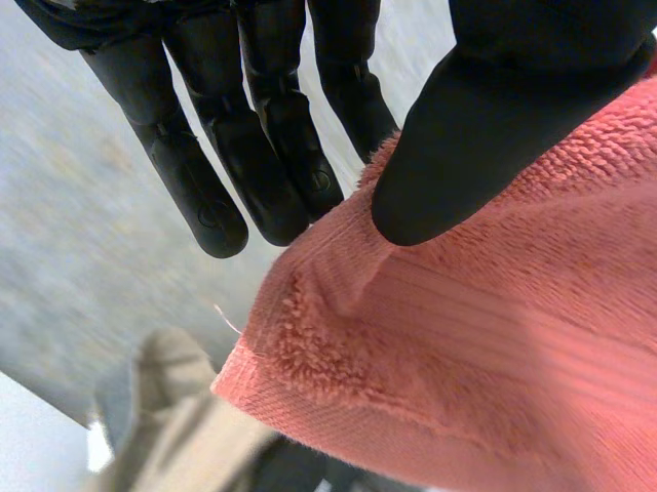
Measured from the camera, is pixel column 132, row 447 farther than pixel column 195, row 457?
[A] No [B] Yes
B
Let me know the depth of pixel column 136, row 353.
[A] 26.5 in [B] 18.3 in
B
How far does the camera sit from pixel column 6, row 255?
[A] 6.5 in [B] 11.8 in [C] 3.5 in [D] 21.4 in
D
Farther one, pixel column 395, row 67 or pixel column 216, row 400?
[A] pixel column 216, row 400 [B] pixel column 395, row 67
B
Looking at this photo, what's the depth of pixel column 125, row 375?
[A] 48.3 in [B] 29.3 in [C] 17.8 in [D] 79.6 in
C
distance from pixel column 132, row 447 to pixel column 395, row 67?
[A] 26.4 in [B] 13.0 in
A
